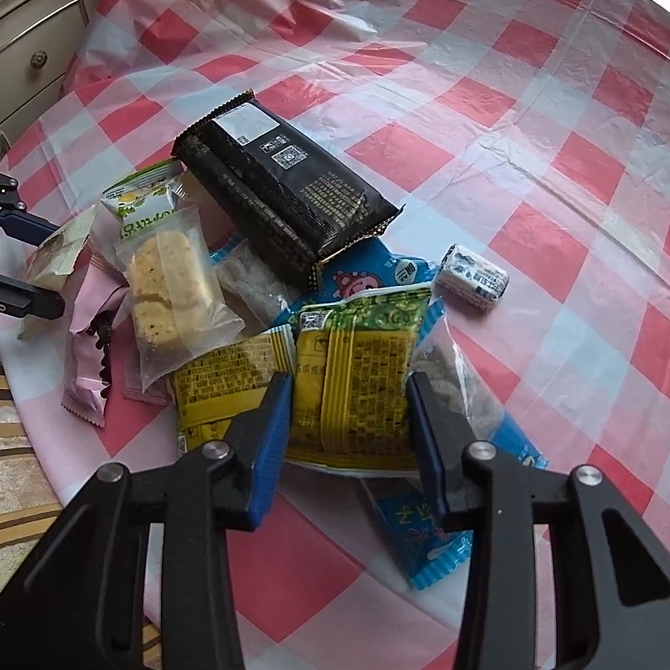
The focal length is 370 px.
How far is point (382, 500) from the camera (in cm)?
12.4
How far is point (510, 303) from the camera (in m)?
0.180
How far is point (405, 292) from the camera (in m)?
0.130
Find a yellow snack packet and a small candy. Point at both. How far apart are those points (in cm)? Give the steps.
Yellow snack packet: pixel (356, 343), depth ≈ 11.8 cm
Small candy: pixel (475, 279), depth ≈ 17.0 cm
Gap across the image ≈ 6.2 cm
Depth gap = 17.0 - 11.8 = 5.2 cm
Total distance = sqrt(gap across the image^2 + depth gap^2) = sqrt(6.2^2 + 5.2^2) = 8.1 cm
